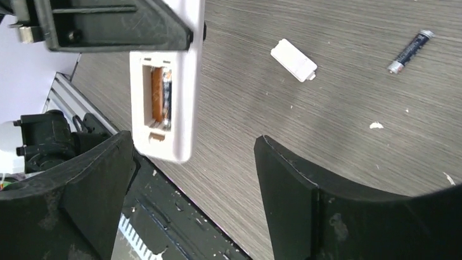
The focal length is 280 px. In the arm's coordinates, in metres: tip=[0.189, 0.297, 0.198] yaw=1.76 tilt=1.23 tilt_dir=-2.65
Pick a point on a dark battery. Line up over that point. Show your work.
Dark battery: pixel (425, 34)
Going straight down, the gripper lands at: (307, 156)
Offset right in the picture ≈ 0.113 m
Offset up in the picture ≈ 0.099 m
Picture right, in the arm's axes = (cos(yaw), sin(yaw)) = (cos(1.76), sin(1.76)) = (-0.188, 0.982)
Picture up, in the arm's axes = (-sin(yaw), cos(yaw)) = (-0.982, -0.188)
Move = offset right × picture right + offset up × picture up = 0.113 × (-0.188, 0.982) + 0.099 × (-0.982, -0.188) = (-0.118, 0.092) m
Goal = tip + move = (0.189, 0.297) + (-0.118, 0.092) = (0.071, 0.389) m
Length of the move = √((-0.118)² + 0.092²) = 0.150 m
Lined up before moving (within 0.02 m)? 0.150 ≥ 0.02, so no
